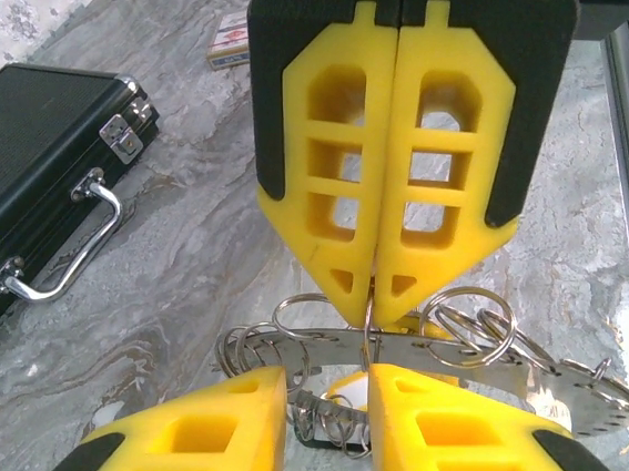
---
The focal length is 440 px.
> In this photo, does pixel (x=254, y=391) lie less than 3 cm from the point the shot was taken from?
No.
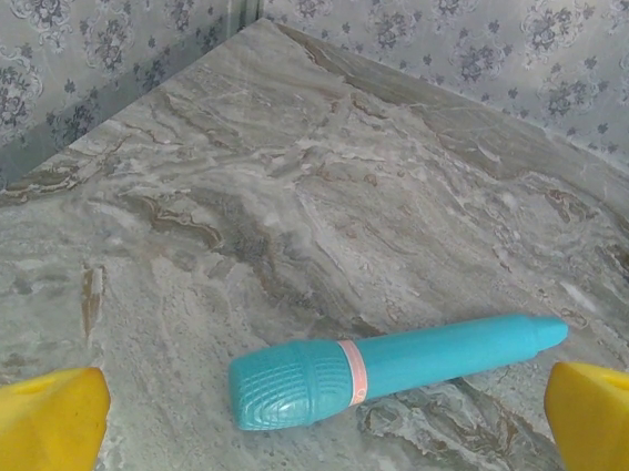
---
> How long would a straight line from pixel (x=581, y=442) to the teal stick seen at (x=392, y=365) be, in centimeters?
Approx. 16.9 cm.
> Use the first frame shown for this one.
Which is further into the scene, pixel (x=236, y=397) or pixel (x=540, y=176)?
Pixel (x=540, y=176).
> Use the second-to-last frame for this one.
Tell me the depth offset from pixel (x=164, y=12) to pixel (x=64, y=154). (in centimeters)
Approx. -24.9 cm.
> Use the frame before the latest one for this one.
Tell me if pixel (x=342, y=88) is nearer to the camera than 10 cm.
Yes.
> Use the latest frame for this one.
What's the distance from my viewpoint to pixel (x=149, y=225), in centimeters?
Approx. 32.3 cm.
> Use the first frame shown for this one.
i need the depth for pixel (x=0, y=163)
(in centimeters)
Approx. 35.4 cm.
